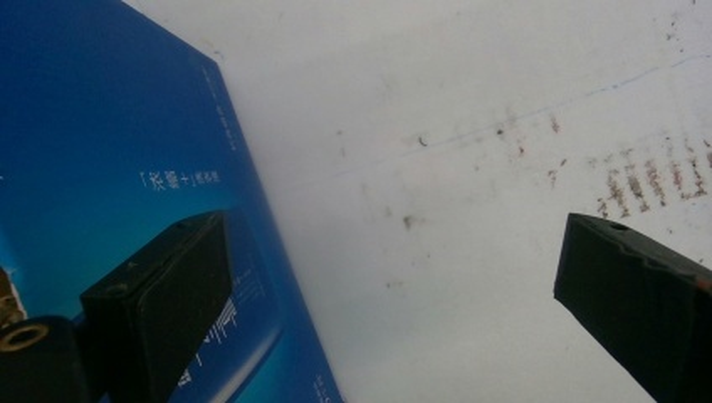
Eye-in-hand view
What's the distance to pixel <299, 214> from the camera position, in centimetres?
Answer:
around 23.2cm
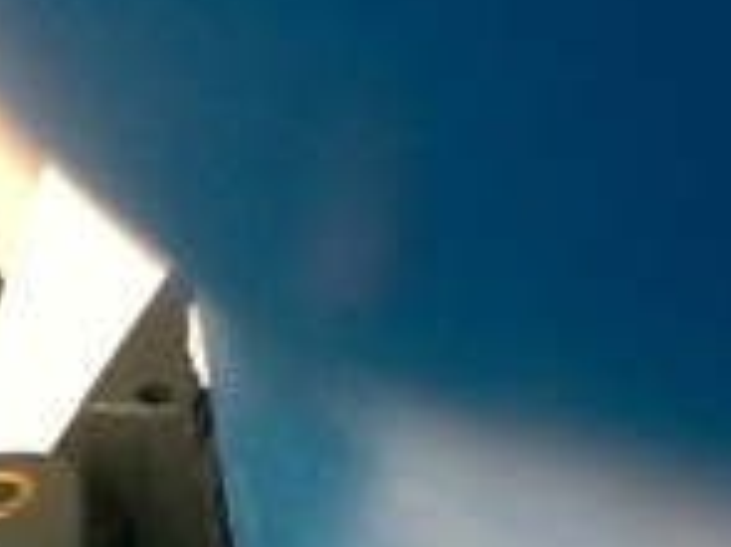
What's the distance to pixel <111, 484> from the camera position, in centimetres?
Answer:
around 8.2cm
